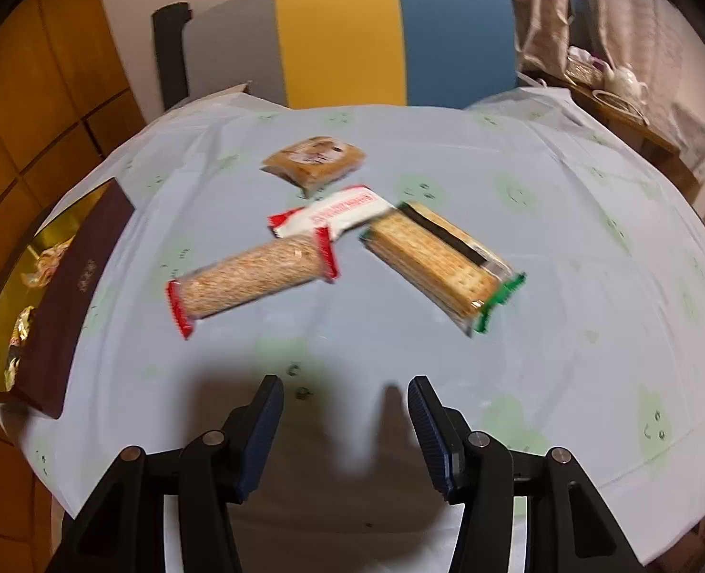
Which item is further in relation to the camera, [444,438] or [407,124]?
[407,124]

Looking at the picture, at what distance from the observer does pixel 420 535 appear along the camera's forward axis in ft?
0.304

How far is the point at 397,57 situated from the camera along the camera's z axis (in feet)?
2.228

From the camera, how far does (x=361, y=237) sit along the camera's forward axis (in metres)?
0.206

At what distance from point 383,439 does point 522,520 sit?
0.088 metres

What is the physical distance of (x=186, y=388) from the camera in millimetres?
144

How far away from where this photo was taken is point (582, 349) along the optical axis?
141 millimetres

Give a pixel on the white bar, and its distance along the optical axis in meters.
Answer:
(337, 212), 0.204 meters

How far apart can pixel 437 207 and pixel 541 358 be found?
0.467 ft

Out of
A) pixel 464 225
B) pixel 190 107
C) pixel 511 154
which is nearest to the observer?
pixel 464 225

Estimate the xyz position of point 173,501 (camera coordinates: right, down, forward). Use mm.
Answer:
(-99, 117, 106)

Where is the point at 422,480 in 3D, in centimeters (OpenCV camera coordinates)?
(3.3, 8.8, 11.0)

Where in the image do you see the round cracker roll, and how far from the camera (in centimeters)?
(251, 279), 16.7 centimeters

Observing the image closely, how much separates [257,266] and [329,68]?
868 mm

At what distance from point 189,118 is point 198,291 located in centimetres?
50.4

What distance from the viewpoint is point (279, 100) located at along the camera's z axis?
0.805m

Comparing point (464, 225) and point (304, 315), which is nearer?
point (304, 315)

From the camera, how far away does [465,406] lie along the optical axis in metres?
0.131

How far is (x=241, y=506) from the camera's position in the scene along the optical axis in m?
0.104
